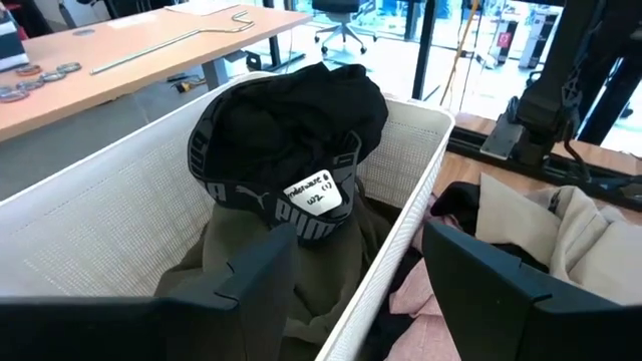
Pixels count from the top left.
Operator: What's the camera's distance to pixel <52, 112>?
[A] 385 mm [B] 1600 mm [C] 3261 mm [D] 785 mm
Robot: [D] 785 mm
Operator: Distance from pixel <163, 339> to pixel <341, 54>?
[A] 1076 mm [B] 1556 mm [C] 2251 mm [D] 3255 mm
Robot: [D] 3255 mm
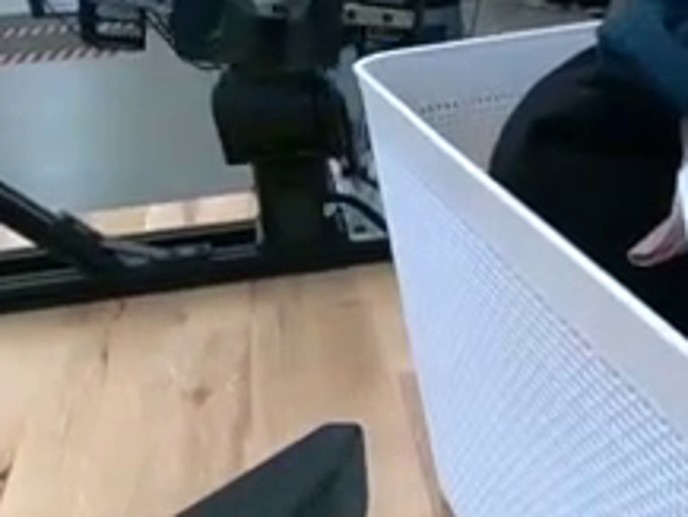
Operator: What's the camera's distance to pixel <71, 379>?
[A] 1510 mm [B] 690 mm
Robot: [B] 690 mm
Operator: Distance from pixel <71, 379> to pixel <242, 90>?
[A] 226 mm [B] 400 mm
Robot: [A] 226 mm
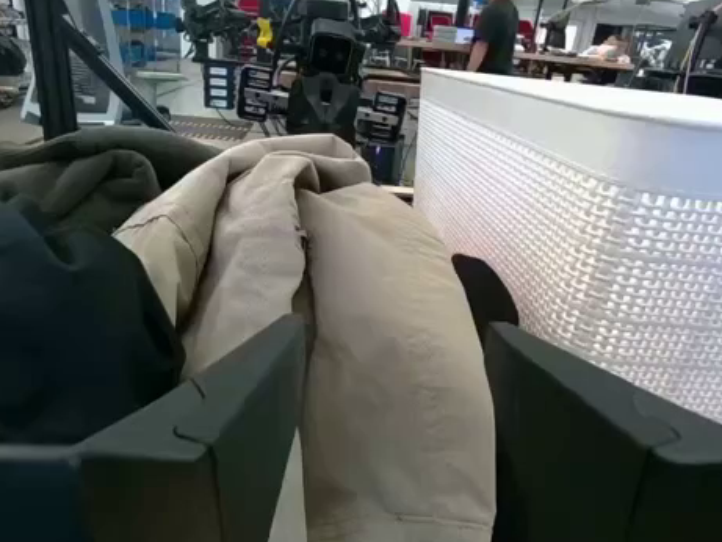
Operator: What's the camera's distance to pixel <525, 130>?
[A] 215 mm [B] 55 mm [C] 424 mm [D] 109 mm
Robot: [A] 215 mm
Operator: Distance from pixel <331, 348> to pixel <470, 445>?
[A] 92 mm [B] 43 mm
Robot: [B] 43 mm
